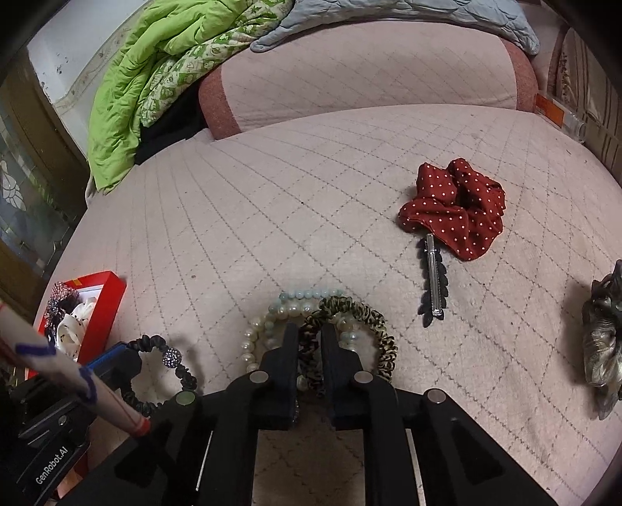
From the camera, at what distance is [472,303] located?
126 mm

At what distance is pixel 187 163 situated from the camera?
405mm

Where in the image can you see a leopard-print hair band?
(365, 315)

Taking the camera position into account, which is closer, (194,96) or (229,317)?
(229,317)

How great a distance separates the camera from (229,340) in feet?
0.516

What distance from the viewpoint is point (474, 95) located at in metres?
0.287

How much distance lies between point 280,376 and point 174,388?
0.397ft

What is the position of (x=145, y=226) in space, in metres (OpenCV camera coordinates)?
(-0.242, -0.064, 0.296)

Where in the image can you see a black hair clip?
(432,281)

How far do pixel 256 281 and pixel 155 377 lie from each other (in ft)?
0.392

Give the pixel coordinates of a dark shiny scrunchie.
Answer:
(602, 335)

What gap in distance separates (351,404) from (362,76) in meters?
0.482

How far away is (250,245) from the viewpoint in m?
0.206

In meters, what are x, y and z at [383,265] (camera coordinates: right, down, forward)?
(0.053, -0.002, 0.161)

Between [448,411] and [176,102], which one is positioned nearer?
[448,411]

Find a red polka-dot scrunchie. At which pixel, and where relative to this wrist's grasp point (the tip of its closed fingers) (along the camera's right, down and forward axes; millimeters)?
(455, 206), offset (104, -81, 13)

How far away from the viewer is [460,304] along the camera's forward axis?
0.128m

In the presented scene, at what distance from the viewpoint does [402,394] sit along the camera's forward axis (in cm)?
7.2

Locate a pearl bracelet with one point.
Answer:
(256, 331)

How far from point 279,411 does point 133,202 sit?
0.493m

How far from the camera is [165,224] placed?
0.276 meters

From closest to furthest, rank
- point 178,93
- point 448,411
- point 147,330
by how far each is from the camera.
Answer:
1. point 448,411
2. point 147,330
3. point 178,93
